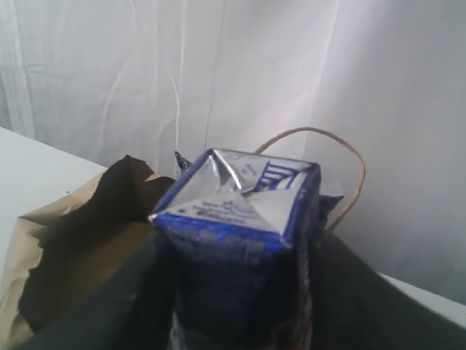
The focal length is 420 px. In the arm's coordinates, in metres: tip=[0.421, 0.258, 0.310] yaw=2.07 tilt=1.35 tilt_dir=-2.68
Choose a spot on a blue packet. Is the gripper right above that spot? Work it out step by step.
Blue packet: at (234, 221)
Where the gripper would land: (231, 262)
Gap right in the image ≈ -0.003 m
Gap up in the image ≈ -0.006 m (measured in the arm's xy plane; from this camera angle, the point appears above the landing spot)
Image right, in the arm's axes = (cos(yaw), sin(yaw)) = (cos(2.07), sin(2.07)) = (-0.479, 0.878)
Image up, in the arm's axes = (-sin(yaw), cos(yaw)) = (-0.878, -0.479)
Move = gap right * image right + gap up * image up = -0.003 * (-0.479, 0.878) + (-0.006) * (-0.878, -0.479) = (0.007, 0.000) m
Target = tip + move = (0.421, 0.258) + (0.007, 0.000) = (0.428, 0.258) m
Distance to move = sqrt(0.007^2 + 0.000^2) = 0.007 m
Lined up (within 0.02 m)? 0.007 < 0.02, so yes
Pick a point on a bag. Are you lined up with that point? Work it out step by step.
Bag: at (56, 245)
Where the gripper would land: (231, 262)
Gap right in the image ≈ -0.078 m
Gap up in the image ≈ 0.073 m
Image right, in the arm's axes = (cos(yaw), sin(yaw)) = (cos(2.07), sin(2.07)) = (-0.479, 0.878)
Image up, in the arm's axes = (-sin(yaw), cos(yaw)) = (-0.878, -0.479)
Move = gap right * image right + gap up * image up = -0.078 * (-0.479, 0.878) + 0.073 * (-0.878, -0.479) = (-0.027, -0.103) m
Target = tip + move = (0.421, 0.258) + (-0.027, -0.103) = (0.394, 0.155) m
Distance to move = sqrt((-0.027)^2 + (-0.103)^2) = 0.106 m
Lined up (within 0.02 m)? 0.106 >= 0.02, so no
